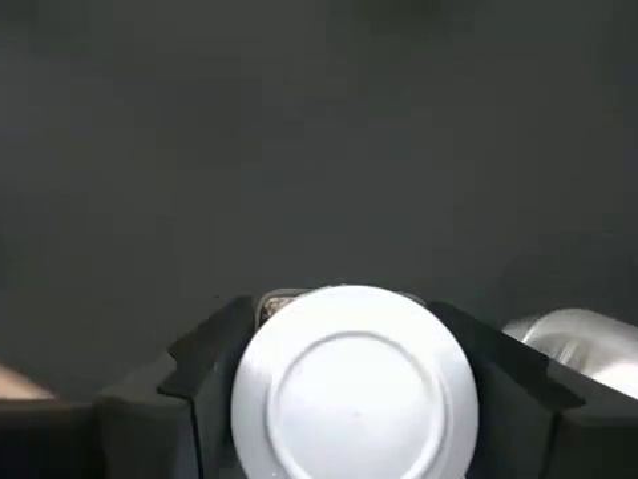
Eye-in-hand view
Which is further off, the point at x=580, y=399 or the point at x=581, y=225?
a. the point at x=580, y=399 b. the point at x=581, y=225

b

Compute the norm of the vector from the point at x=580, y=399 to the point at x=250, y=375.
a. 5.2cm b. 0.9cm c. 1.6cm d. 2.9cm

a

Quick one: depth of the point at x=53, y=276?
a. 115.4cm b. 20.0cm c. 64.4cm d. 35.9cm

d

